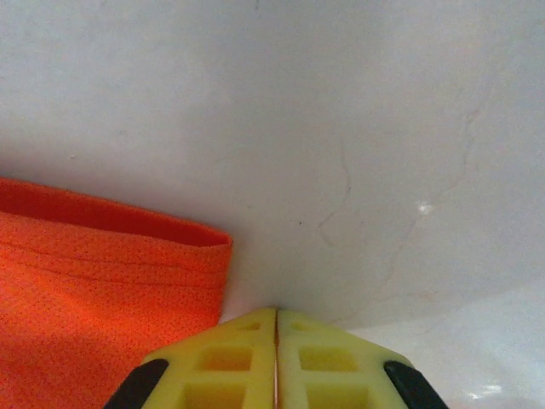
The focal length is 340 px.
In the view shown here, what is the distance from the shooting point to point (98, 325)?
3.43 inches

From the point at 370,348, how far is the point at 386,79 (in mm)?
53

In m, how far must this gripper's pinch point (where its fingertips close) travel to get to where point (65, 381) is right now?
0.06

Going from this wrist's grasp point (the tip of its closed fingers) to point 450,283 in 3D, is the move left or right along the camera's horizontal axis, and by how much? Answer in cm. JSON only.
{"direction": "right", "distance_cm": 4.3}

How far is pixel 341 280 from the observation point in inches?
3.32

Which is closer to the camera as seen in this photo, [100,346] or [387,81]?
[387,81]

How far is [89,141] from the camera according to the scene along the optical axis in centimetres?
7.2

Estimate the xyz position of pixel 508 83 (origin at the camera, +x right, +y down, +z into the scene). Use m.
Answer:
(0.044, -0.022, 0.061)

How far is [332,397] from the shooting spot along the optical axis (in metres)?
0.06

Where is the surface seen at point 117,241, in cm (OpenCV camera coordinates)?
(-3.5, 0.8, 7.6)

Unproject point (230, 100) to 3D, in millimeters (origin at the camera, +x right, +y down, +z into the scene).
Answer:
(-8, -20, 65)

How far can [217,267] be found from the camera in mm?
78

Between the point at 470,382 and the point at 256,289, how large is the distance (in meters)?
0.07

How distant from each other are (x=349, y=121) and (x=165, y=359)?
58 millimetres

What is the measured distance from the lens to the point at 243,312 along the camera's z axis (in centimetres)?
9.1

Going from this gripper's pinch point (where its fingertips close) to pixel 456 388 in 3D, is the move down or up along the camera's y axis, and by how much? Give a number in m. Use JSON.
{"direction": "down", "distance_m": 0.024}

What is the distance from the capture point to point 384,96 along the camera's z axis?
62 mm

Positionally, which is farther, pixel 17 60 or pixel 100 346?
pixel 100 346

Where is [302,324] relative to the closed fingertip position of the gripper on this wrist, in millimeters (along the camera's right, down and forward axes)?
(6, -5, -14)

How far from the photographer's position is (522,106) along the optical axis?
6.3 cm

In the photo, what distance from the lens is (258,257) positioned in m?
0.08

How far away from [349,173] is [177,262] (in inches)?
1.72

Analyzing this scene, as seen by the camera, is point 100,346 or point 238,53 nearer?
point 238,53

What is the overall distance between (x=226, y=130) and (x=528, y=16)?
0.06 m
